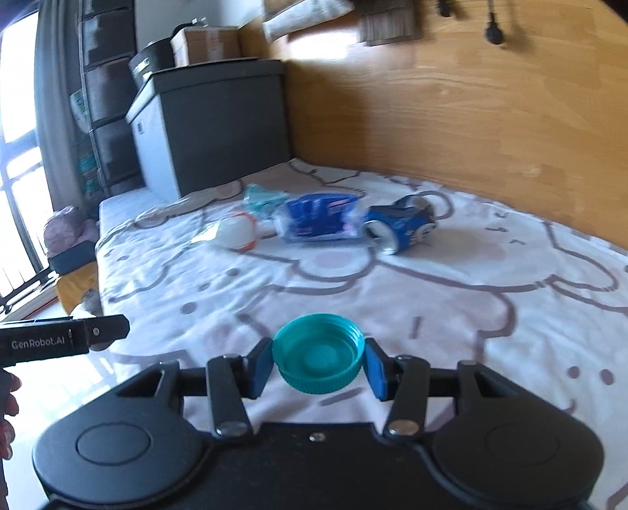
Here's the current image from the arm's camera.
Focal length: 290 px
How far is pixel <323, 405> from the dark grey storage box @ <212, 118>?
About 68.8 centimetres apart.
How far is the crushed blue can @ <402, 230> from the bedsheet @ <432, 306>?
About 10.9 centimetres apart.
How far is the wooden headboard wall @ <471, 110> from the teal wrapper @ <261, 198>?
About 41.2 centimetres apart.
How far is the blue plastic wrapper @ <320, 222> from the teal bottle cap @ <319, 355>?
About 31.2 centimetres apart.
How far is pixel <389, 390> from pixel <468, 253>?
About 32.0 centimetres apart.
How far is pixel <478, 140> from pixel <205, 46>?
About 86.4 centimetres apart.
